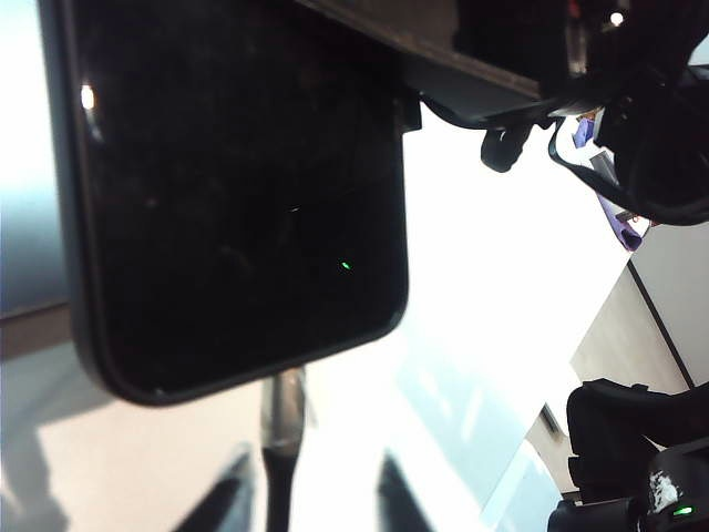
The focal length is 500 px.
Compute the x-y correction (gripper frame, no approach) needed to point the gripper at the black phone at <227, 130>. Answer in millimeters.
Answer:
left 17mm, then up 55mm
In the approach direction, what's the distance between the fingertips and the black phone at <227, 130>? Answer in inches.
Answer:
1.3in
